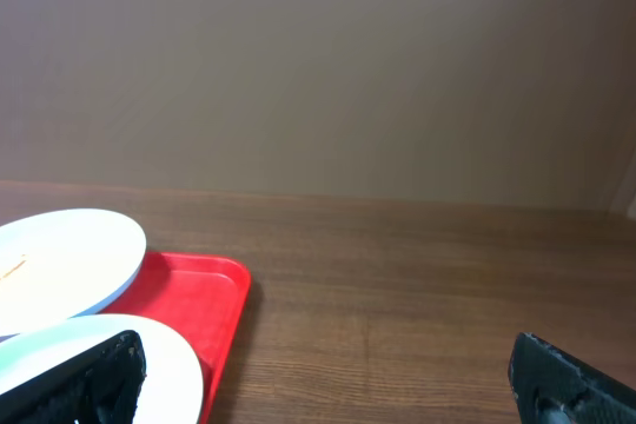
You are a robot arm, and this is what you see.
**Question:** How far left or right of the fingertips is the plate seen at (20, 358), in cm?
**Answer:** About 23.3 centimeters left.

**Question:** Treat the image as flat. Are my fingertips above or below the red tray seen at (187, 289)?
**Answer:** In the image, the fingertips are below the red tray seen at (187, 289).

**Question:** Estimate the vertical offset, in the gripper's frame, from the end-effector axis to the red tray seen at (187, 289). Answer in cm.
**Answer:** Shift 16.3 centimeters down.

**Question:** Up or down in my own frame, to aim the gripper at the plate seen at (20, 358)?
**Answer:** Go down.

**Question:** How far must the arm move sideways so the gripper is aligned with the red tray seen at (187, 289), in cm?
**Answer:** Looks like 14.4 centimeters left.

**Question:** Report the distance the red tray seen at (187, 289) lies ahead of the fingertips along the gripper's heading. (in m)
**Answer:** That'd be 0.247 meters.

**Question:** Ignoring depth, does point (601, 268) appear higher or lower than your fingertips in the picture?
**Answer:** In the picture, point (601, 268) appears higher than the fingertips.

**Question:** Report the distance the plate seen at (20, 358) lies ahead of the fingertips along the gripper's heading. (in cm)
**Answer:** Around 14.0 centimeters to go.

